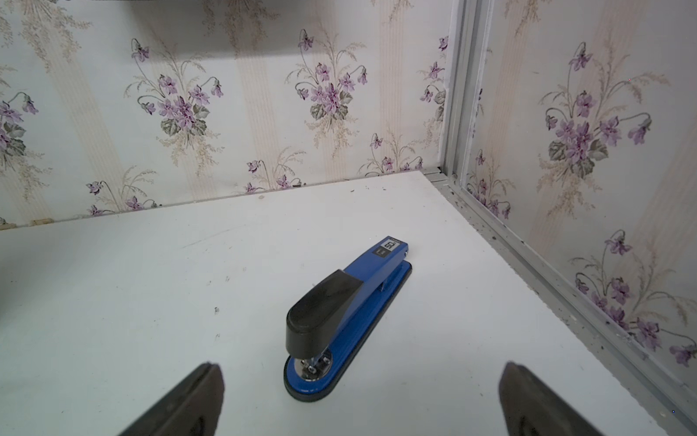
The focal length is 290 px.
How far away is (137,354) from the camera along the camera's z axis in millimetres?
246

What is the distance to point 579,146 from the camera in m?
0.326

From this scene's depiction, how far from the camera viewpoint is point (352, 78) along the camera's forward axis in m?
0.465

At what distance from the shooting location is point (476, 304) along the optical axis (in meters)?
0.269

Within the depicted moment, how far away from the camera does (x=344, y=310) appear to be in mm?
210

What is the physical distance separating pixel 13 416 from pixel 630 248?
532 mm

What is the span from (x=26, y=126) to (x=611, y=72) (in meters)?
0.704

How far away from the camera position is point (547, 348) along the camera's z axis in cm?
23.1

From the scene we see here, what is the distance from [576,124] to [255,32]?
0.424 m

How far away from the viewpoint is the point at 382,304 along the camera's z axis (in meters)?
0.264

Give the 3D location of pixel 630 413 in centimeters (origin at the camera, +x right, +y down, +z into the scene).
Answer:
(18.6, 12.0, 19.1)

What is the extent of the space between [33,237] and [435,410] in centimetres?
51.5

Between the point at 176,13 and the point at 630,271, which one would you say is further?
the point at 176,13

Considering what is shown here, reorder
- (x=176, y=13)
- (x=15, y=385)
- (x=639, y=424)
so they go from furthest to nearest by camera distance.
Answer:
(x=176, y=13), (x=15, y=385), (x=639, y=424)

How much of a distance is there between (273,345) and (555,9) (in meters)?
0.446

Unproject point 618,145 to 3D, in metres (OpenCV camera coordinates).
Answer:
(0.271, -0.068, 0.285)

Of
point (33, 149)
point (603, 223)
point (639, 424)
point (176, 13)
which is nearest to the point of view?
point (639, 424)

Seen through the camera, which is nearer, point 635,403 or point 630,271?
point 635,403

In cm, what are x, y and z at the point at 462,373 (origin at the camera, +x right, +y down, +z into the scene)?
(8.5, 10.8, 21.9)

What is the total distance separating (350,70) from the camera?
459 mm

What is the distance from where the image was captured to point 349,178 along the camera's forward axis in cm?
53.4

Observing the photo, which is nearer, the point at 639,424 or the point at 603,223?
the point at 639,424

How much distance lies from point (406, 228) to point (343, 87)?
0.245 metres
